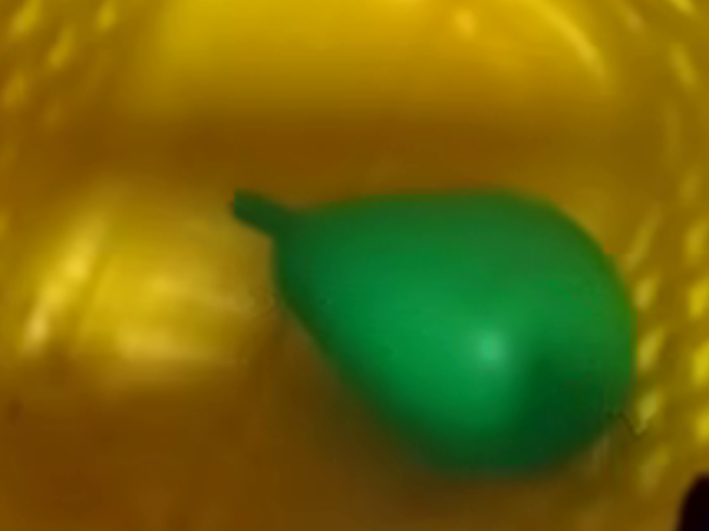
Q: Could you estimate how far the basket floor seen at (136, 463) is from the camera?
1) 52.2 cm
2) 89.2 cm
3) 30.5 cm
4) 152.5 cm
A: 3)
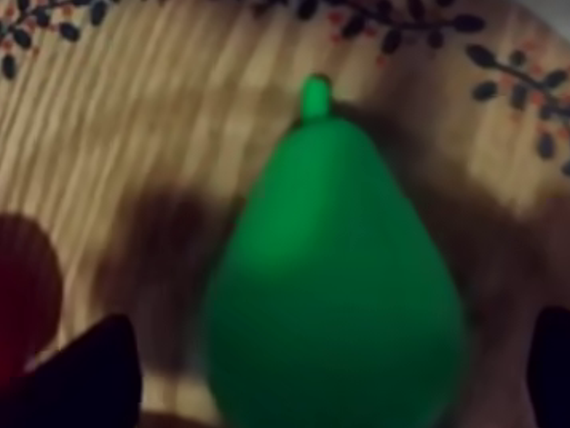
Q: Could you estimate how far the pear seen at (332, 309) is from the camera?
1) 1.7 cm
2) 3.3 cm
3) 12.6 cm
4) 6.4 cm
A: 3)
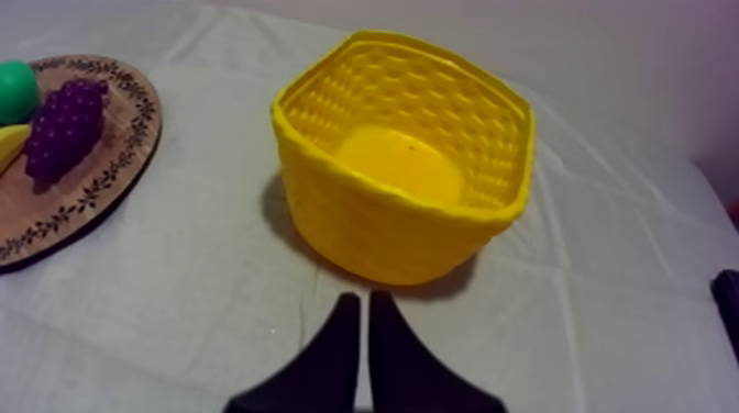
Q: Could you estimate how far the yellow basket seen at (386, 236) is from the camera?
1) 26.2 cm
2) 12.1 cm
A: 1)
